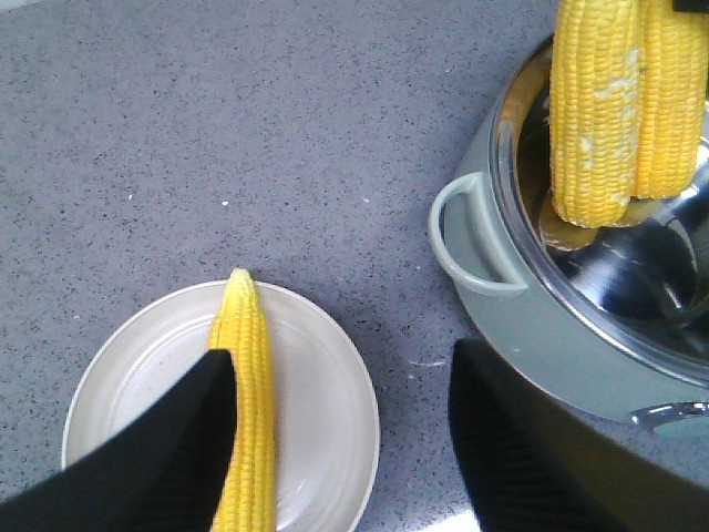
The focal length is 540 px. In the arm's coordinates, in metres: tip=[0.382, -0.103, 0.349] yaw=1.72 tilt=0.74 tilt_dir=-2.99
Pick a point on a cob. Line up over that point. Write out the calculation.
Cob: pixel (247, 503)
Where the gripper would land: (332, 428)
Offset right in the image ≈ -0.048 m
Offset up in the image ≈ -0.041 m
Image right, in the arm's axes = (cos(yaw), sin(yaw)) = (cos(1.72), sin(1.72)) = (-0.149, 0.989)
Image up, in the arm's axes = (-sin(yaw), cos(yaw)) = (-0.989, -0.149)
Move = offset right · image right + offset up · image up = -0.048 · (-0.149, 0.989) + (-0.041) · (-0.989, -0.149) = (0.048, -0.041) m
Target = tip + move = (0.382, -0.103) + (0.048, -0.041) = (0.430, -0.144) m
Distance to move = √(0.048² + (-0.041)²) = 0.063 m
Already lined up (within 0.02 m)? 0.063 ≥ 0.02, so no
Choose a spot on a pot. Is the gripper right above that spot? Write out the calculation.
Pot: pixel (596, 313)
Where the gripper would land: (332, 428)
Offset right in the image ≈ 0.130 m
Offset up in the image ≈ 0.050 m
Image right, in the arm's axes = (cos(yaw), sin(yaw)) = (cos(1.72), sin(1.72)) = (-0.149, 0.989)
Image up, in the arm's axes = (-sin(yaw), cos(yaw)) = (-0.989, -0.149)
Move = offset right · image right + offset up · image up = 0.130 · (-0.149, 0.989) + 0.050 · (-0.989, -0.149) = (-0.069, 0.121) m
Target = tip + move = (0.382, -0.103) + (-0.069, 0.121) = (0.313, 0.018) m
Distance to move = √((-0.069)² + 0.121²) = 0.139 m
Lined up (within 0.02 m)? 0.139 ≥ 0.02, so no
